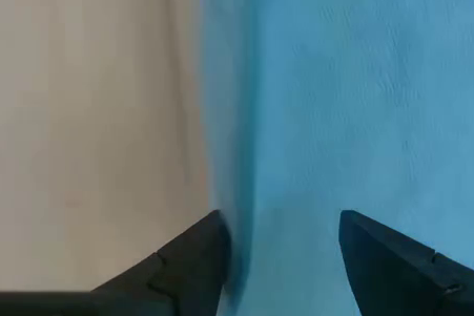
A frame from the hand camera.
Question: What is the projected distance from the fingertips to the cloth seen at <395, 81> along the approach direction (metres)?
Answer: Around 0.057 metres.

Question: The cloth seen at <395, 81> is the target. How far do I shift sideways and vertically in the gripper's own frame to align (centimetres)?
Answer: Right: 5.3 centimetres, up: 3.7 centimetres.

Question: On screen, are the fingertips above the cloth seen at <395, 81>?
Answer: No.

